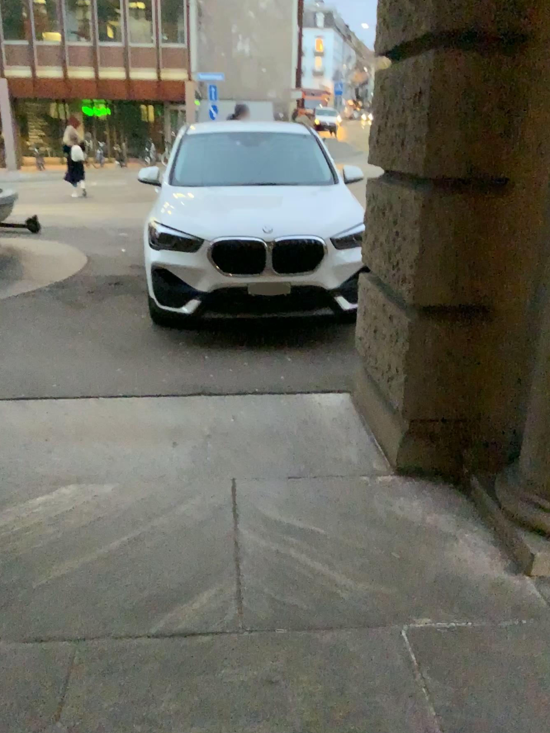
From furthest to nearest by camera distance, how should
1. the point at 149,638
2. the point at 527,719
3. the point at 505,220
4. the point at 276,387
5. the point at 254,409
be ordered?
1. the point at 276,387
2. the point at 254,409
3. the point at 505,220
4. the point at 149,638
5. the point at 527,719

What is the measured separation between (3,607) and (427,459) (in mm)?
1813

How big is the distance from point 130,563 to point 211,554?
0.94 ft

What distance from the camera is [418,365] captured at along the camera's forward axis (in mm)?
2817

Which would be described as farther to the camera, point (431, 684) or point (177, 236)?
point (177, 236)

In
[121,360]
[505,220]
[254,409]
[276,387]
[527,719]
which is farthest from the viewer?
[121,360]

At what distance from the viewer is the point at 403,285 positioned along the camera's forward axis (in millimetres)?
2811

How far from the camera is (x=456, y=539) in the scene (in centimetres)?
251

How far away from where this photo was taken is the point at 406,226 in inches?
110

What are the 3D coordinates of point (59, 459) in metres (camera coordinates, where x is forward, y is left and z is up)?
(3.09, 1.01, -0.43)

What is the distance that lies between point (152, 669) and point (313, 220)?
3.52 m

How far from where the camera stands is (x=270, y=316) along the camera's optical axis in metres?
4.97

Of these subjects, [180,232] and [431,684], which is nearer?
[431,684]

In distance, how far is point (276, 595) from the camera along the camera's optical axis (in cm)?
218

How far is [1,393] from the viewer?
153 inches

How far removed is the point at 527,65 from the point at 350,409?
1.92 meters

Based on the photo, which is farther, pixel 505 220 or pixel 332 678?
pixel 505 220

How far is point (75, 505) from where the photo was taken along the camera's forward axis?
2682mm

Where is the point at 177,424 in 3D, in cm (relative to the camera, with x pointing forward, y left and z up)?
(350, 52, -31)

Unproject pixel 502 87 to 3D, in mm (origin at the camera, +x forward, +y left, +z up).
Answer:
(2473, -854, 1047)

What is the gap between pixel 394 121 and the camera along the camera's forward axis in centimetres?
288

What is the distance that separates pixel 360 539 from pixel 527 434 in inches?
29.3

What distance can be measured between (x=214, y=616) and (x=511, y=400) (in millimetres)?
1578
